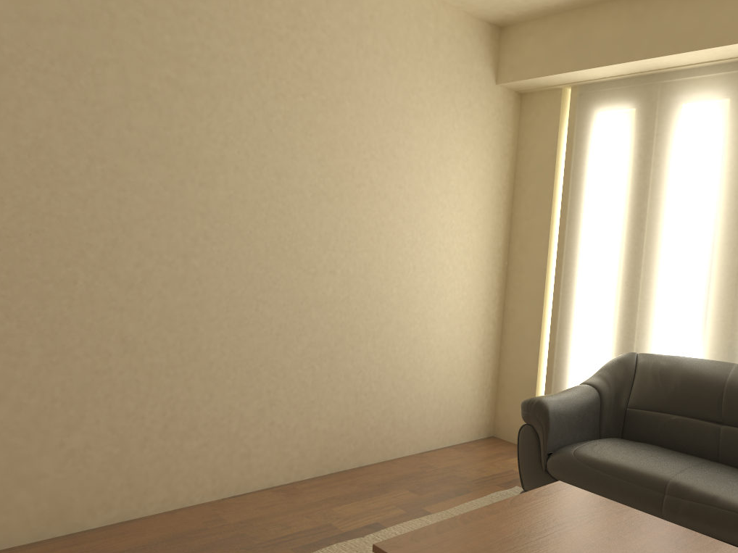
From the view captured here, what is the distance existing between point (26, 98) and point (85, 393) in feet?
4.27

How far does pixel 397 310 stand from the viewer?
13.6 feet

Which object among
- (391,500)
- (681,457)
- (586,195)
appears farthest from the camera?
(586,195)

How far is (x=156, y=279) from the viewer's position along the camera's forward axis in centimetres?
309

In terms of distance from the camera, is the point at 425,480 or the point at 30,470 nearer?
the point at 30,470

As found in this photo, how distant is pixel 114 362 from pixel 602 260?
305 centimetres

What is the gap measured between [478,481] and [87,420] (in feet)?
7.50

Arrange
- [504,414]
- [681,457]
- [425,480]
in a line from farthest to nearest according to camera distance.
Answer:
[504,414], [425,480], [681,457]

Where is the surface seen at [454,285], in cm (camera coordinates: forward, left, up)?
(450, -60, -7)

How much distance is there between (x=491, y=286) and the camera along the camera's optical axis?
4762 millimetres

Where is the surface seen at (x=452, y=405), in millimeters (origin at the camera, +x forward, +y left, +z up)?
(4597, -599, -923)

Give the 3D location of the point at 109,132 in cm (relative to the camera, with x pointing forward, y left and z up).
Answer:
(288, 117, 65)

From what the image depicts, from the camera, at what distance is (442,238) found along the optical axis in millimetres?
4370

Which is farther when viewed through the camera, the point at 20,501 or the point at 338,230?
the point at 338,230

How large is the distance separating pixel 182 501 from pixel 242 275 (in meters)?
1.19

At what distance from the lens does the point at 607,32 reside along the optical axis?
395 cm

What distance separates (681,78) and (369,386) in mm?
2677

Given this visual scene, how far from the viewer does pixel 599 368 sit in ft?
14.0

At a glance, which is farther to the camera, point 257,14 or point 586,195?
point 586,195

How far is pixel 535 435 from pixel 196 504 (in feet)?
5.95

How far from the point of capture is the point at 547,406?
340 cm

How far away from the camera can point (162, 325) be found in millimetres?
3126

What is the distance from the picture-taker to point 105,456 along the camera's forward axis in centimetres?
300
